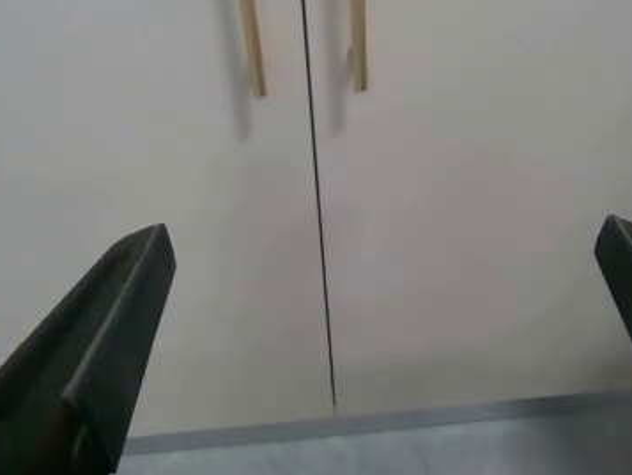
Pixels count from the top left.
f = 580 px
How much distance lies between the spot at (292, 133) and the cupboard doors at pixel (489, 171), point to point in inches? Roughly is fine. 7 in
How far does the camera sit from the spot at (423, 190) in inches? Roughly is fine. 21 in
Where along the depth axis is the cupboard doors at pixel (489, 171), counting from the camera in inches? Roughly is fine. 21 in
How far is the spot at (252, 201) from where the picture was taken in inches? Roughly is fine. 21 in
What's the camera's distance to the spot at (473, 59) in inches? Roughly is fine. 19 in
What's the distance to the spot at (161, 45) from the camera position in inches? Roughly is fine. 18 in
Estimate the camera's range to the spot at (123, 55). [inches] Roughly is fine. 18 in
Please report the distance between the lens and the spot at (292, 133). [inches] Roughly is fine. 20 in
